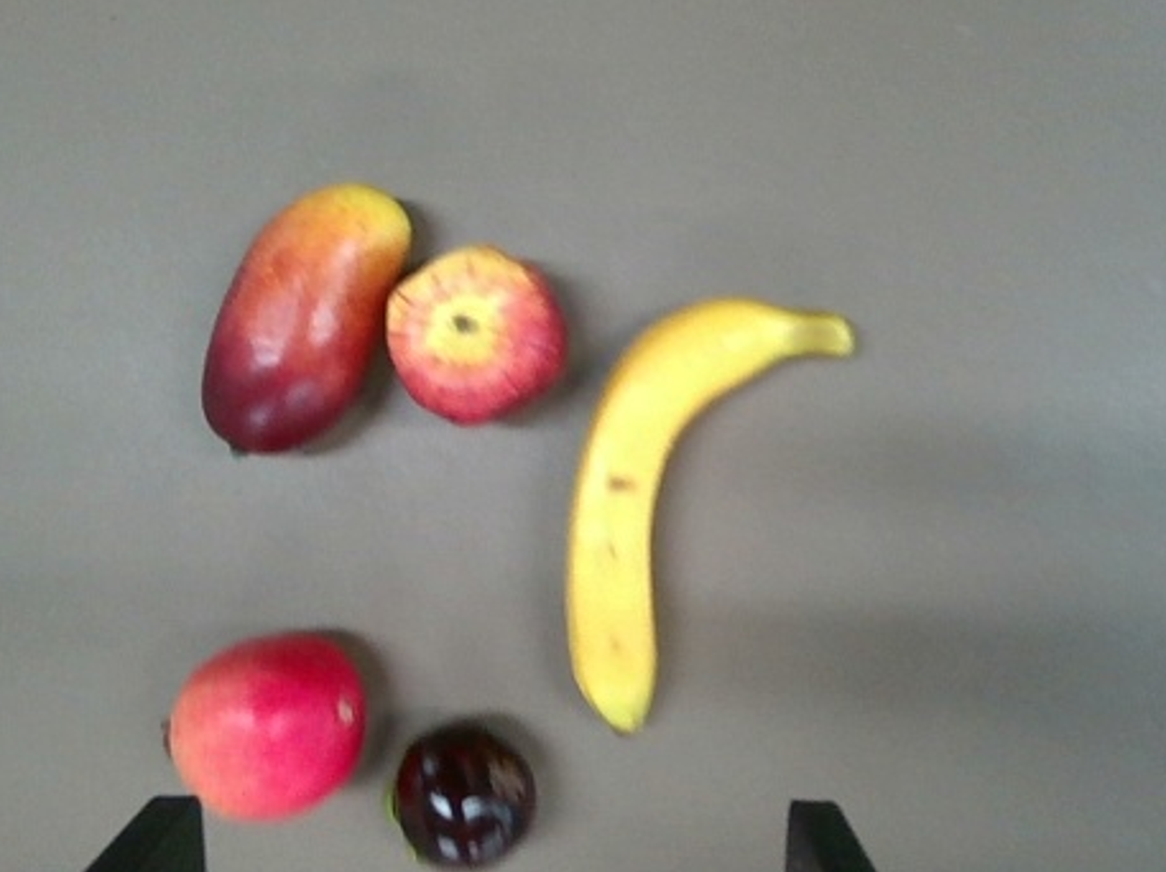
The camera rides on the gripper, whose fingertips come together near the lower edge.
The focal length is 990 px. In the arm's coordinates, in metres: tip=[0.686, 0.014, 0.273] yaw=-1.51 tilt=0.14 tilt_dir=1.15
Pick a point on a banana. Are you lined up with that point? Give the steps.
Banana: pixel (705, 348)
Spot straight below the gripper: (607, 620)
Gap right in the picture ≈ 0.042 m
Gap up in the picture ≈ 0.108 m
Picture right, in the arm's axes = (cos(yaw), sin(yaw)) = (cos(-1.51), sin(-1.51)) = (0.061, -0.998)
Picture up, in the arm's axes = (-sin(yaw), cos(yaw)) = (0.998, 0.061)
Move = gap right × picture right + gap up × picture up = 0.042 × (0.061, -0.998) + 0.108 × (0.998, 0.061) = (0.110, -0.035) m
New position = tip + move = (0.686, 0.014) + (0.110, -0.035) = (0.796, -0.021) m
Distance to move = √(0.110² + (-0.035)²) = 0.115 m
Lined up (within 0.02 m)? 0.115 ≥ 0.02, so no
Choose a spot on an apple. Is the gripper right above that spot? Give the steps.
Apple: pixel (269, 722)
Spot straight below the gripper: (607, 620)
Gap right in the picture ≈ -0.132 m
Gap up in the picture ≈ -0.036 m
Picture right, in the arm's axes = (cos(yaw), sin(yaw)) = (cos(-1.51), sin(-1.51)) = (0.061, -0.998)
Picture up, in the arm's axes = (-sin(yaw), cos(yaw)) = (0.998, 0.061)
Move = gap right × picture right + gap up × picture up = -0.132 × (0.061, -0.998) + (-0.036) × (0.998, 0.061) = (-0.044, 0.130) m
New position = tip + move = (0.686, 0.014) + (-0.044, 0.130) = (0.642, 0.144) m
Distance to move = √((-0.044)² + 0.130²) = 0.137 m
Lined up (within 0.02 m)? 0.137 ≥ 0.02, so no
